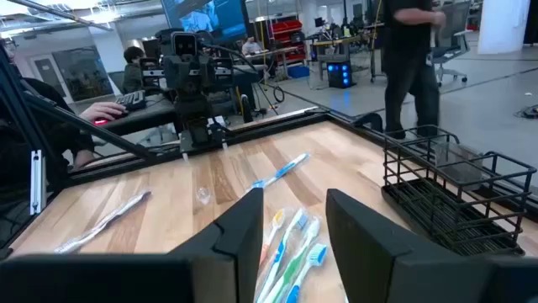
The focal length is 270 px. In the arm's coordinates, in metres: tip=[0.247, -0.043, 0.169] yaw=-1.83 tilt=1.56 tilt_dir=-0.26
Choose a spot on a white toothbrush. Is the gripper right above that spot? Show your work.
White toothbrush: at (318, 252)
Spot straight below the gripper: below the image
Offset right in the image: about 0.017 m
Offset up in the image: about 0.166 m
Image right, in the arm's axes = (cos(yaw), sin(yaw)) = (cos(-1.83), sin(-1.83)) = (-0.256, -0.967)
Image up, in the arm's axes = (-sin(yaw), cos(yaw)) = (0.967, -0.256)
Move = offset right * image right + offset up * image up = 0.017 * (-0.256, -0.967) + 0.166 * (0.967, -0.256) = (0.156, -0.059) m
Goal = tip + move = (0.247, -0.043) + (0.156, -0.059) = (0.403, -0.102) m
Length of the move = sqrt(0.156^2 + (-0.059)^2) = 0.167 m
Lined up (within 0.02 m)? 0.167 >= 0.02, so no
